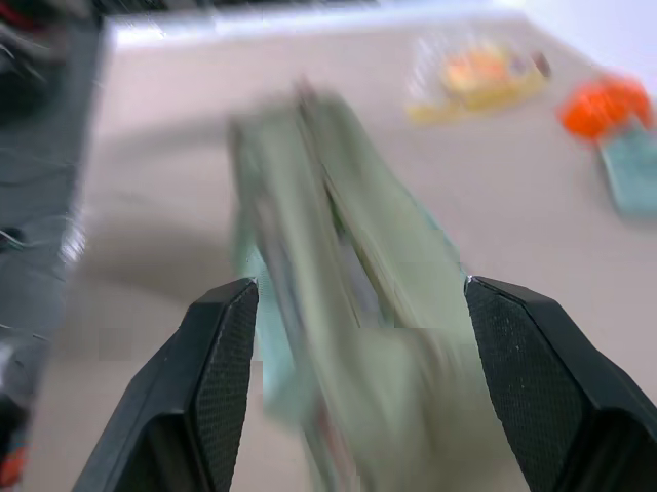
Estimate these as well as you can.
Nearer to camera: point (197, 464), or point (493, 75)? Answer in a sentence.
For point (197, 464) versus point (493, 75), closer to the camera is point (197, 464).

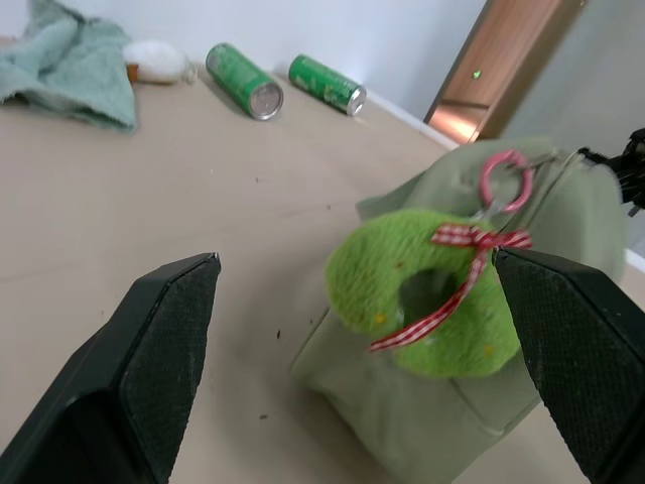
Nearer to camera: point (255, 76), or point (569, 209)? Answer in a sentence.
For point (255, 76) versus point (569, 209), closer to the camera is point (569, 209).

